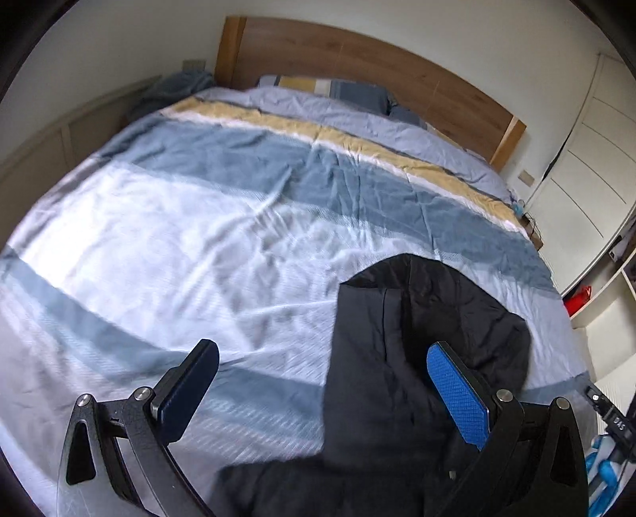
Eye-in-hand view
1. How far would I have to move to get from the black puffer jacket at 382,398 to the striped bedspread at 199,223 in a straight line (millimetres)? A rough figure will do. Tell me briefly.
Looks like 363 mm.
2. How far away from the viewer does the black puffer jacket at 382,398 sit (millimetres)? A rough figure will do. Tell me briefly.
Maybe 202 mm.
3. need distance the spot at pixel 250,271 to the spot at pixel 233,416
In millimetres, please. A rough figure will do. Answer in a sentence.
They're about 196 mm apart.
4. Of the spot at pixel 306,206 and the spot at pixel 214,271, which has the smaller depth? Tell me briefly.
The spot at pixel 214,271.
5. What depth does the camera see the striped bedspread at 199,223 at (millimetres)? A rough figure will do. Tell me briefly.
363 mm or so.
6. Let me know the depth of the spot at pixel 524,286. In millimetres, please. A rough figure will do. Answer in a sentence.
The spot at pixel 524,286 sits about 563 mm away.
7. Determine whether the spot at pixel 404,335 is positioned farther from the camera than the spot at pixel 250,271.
no
